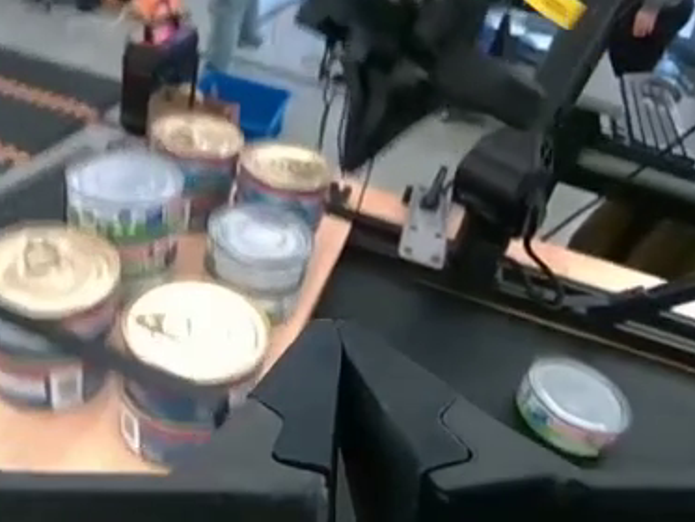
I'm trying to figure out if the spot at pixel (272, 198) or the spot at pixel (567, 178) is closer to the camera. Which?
The spot at pixel (272, 198)

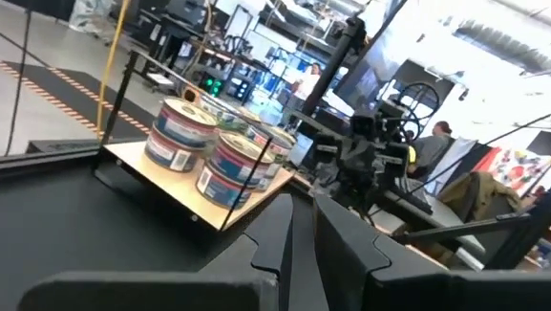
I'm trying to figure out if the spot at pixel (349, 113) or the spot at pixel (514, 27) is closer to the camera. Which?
The spot at pixel (349, 113)

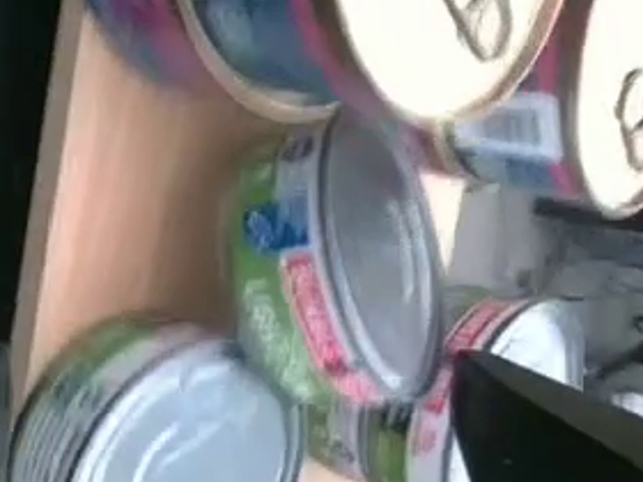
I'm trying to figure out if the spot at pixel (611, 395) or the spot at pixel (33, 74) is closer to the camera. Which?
The spot at pixel (33, 74)

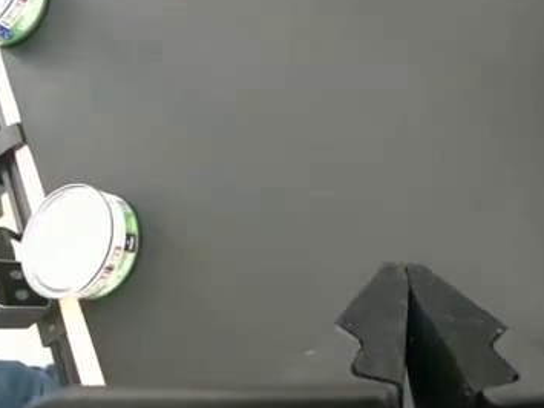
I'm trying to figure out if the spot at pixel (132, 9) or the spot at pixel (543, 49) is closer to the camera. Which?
The spot at pixel (543, 49)

